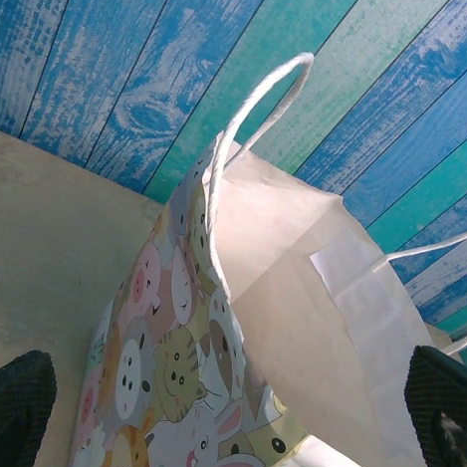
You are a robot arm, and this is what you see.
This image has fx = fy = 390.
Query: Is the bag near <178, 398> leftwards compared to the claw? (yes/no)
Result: Yes.
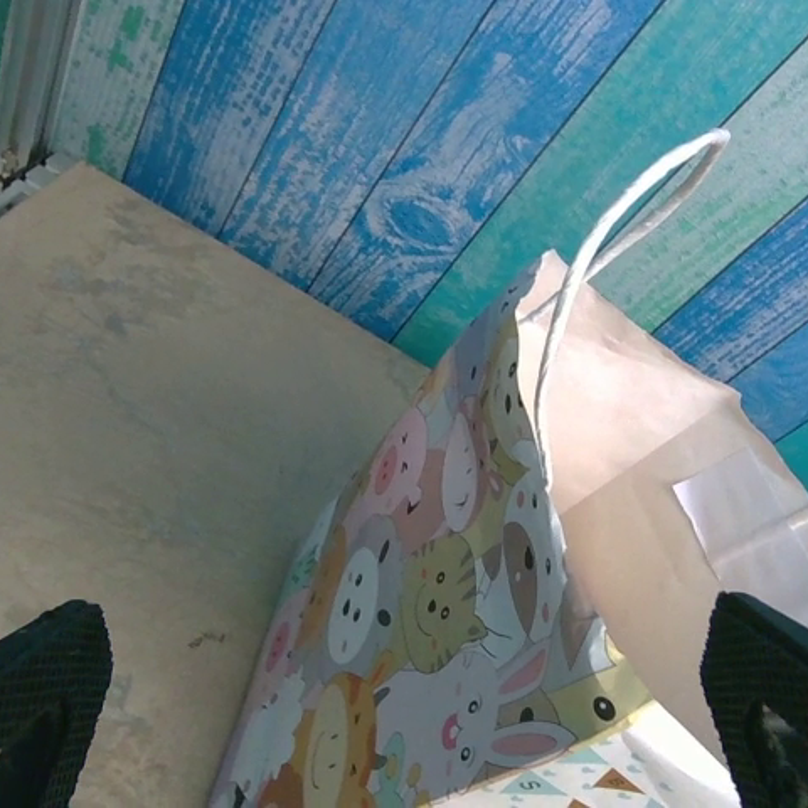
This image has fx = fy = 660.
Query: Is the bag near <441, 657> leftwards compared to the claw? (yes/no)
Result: No.
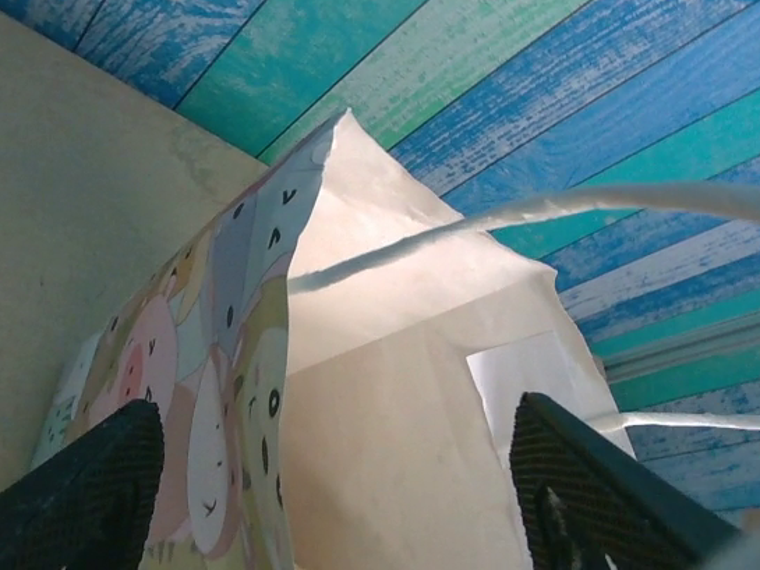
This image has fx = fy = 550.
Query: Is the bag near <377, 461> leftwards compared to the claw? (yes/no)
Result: No.
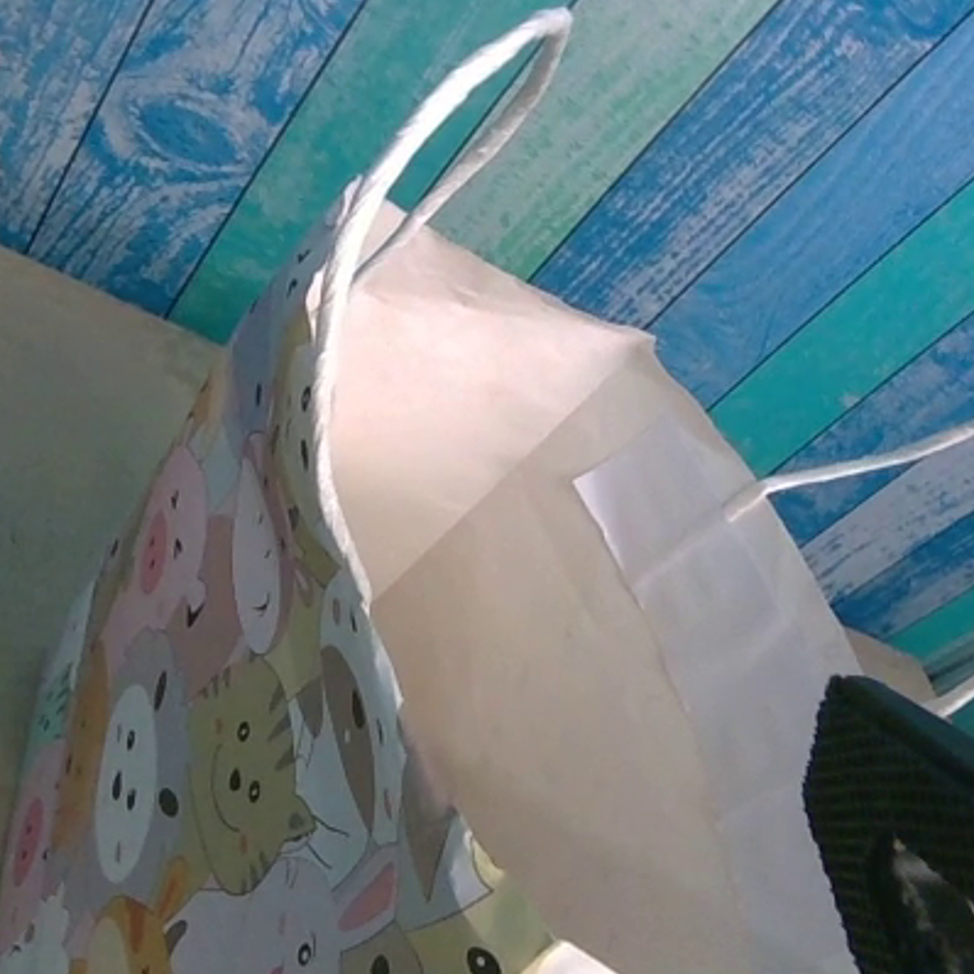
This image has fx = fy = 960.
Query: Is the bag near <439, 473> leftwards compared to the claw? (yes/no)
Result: No.
